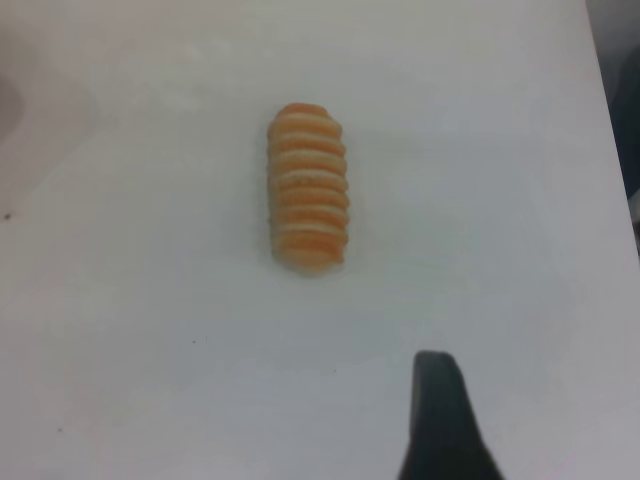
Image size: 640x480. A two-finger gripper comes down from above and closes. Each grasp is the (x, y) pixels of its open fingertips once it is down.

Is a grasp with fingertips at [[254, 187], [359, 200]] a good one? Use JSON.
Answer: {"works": true}

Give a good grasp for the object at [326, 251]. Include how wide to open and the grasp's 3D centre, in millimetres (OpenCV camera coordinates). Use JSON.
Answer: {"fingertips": [[254, 190], [358, 192]], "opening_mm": 85, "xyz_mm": [-6, -44, 494]}

